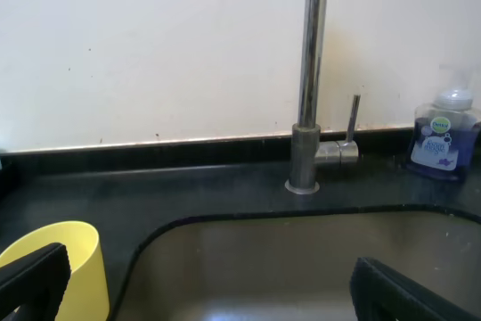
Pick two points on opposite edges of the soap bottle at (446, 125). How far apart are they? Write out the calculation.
Actual size ~ 14.6 cm
Edge pixels: (428, 176), (466, 73)
Size in the image = sqrt((466 - 428)**2 + (176 - 73)**2) = 110 px
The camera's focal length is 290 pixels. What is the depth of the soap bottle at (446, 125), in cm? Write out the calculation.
Depth = focal length * actual size / size in the image = 290 * 14.6 / 110 = 38.5 cm
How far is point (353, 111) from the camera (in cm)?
38.2
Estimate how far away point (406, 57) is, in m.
0.45
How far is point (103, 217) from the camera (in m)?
0.40
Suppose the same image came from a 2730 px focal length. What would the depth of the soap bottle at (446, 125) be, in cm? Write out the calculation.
Depth = focal length * actual size / size in the image = 2730 * 14.6 / 110 = 362.3 cm
